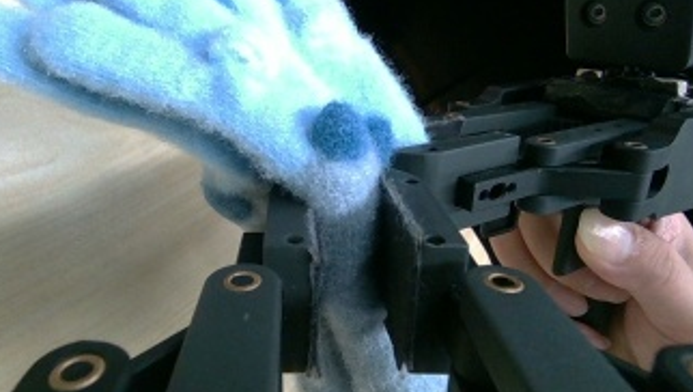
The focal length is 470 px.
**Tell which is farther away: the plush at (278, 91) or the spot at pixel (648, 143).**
Probably the spot at pixel (648, 143).

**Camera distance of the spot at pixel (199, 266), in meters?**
0.185 meters, roughly.

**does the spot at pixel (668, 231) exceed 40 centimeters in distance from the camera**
no

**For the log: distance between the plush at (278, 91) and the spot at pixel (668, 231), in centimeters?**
Somewhere around 15.8 centimeters.

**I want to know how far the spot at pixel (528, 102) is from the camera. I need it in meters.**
The spot at pixel (528, 102) sits about 0.189 meters away.

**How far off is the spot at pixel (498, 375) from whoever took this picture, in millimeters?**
Its depth is about 57 millimeters.

